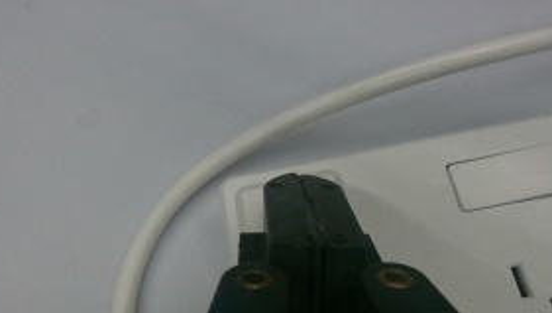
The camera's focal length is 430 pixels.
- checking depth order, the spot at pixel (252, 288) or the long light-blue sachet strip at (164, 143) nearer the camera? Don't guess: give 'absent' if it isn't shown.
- absent
